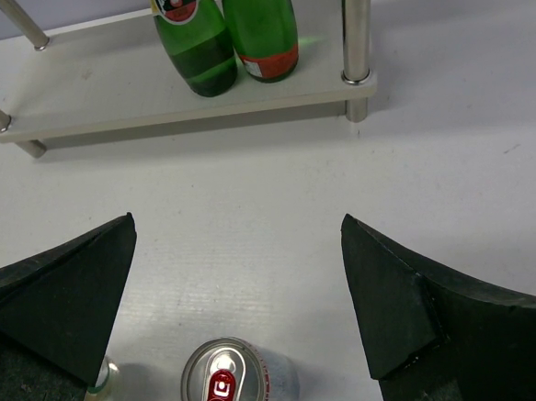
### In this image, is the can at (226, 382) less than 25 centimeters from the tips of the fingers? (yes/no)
Yes

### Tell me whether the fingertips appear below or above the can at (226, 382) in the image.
Above

